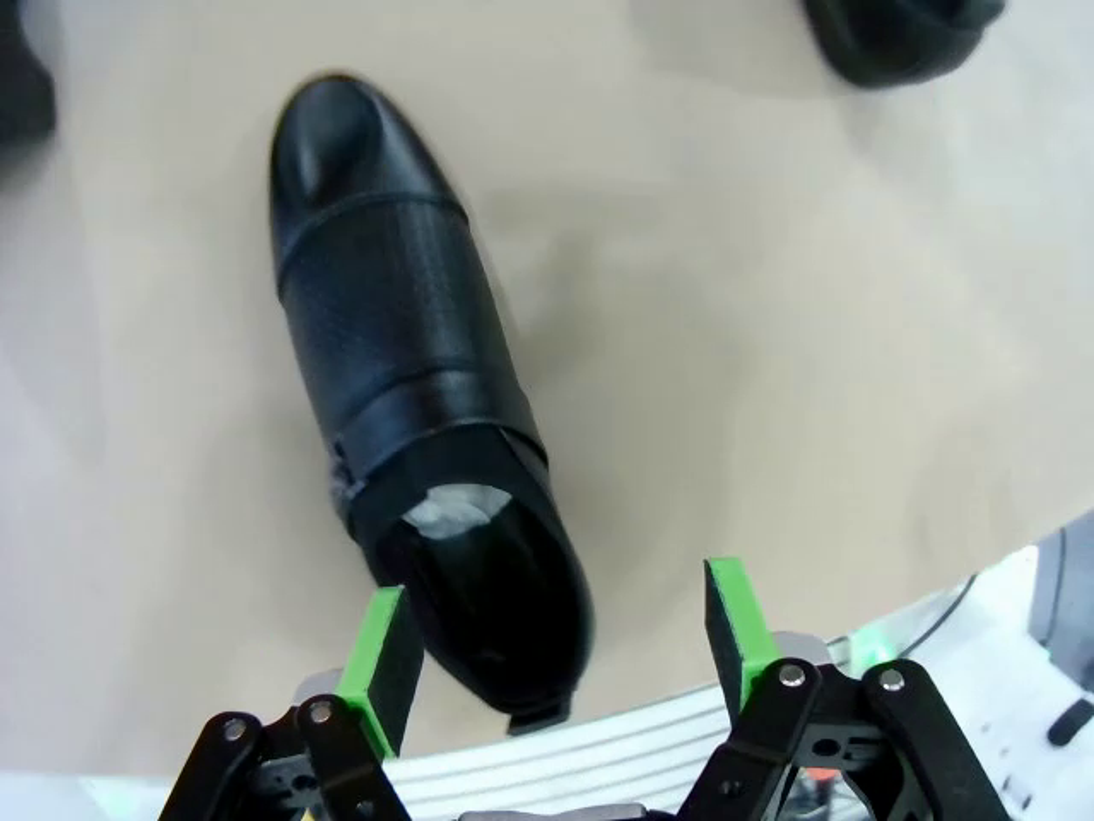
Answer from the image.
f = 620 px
### Do you know how wide the black dress shoe @ (441, 491) is?
1. 0.039 m 2. 0.071 m
2.

### How far is the black dress shoe @ (441, 491) from where the picture was taken?
1. 0.113 m 2. 0.067 m 3. 0.190 m
3.

